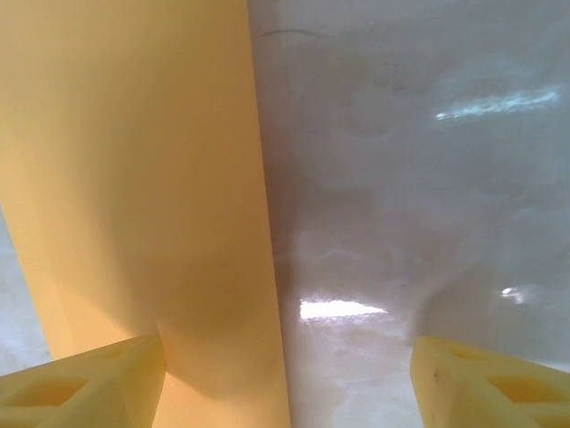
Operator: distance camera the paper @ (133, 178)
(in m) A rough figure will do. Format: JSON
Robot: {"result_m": 0.10}
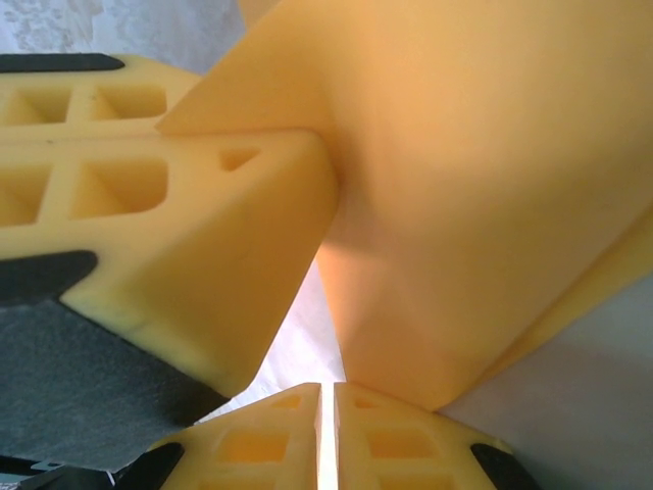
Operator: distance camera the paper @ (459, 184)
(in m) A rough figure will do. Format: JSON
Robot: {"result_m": 0.05}
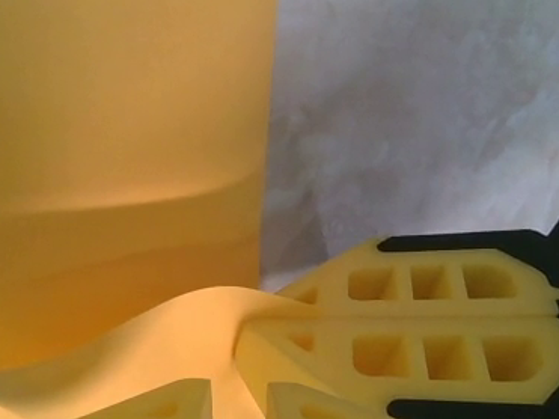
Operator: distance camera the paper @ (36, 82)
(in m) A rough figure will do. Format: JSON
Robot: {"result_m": 0.10}
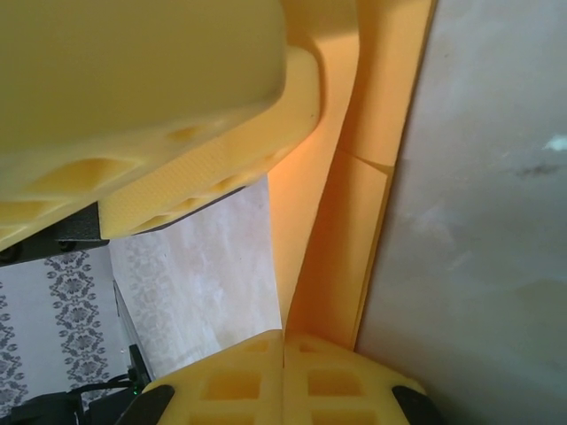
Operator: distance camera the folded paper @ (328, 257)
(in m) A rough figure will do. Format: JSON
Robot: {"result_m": 0.08}
